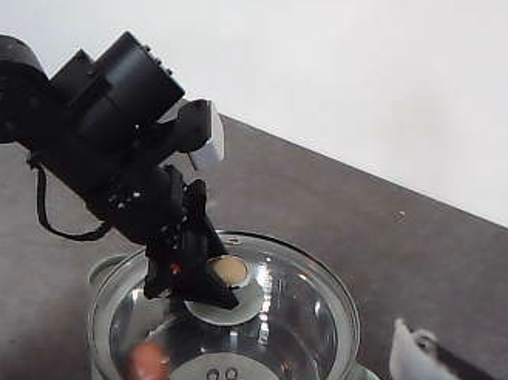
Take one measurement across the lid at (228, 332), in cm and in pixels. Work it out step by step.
True size ≈ 23.6 cm
Edges: (90, 332), (357, 332)
Apparent size = 357 - 90 = 267 px
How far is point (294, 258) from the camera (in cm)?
67.1
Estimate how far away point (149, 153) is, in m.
0.501
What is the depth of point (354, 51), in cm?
93.4
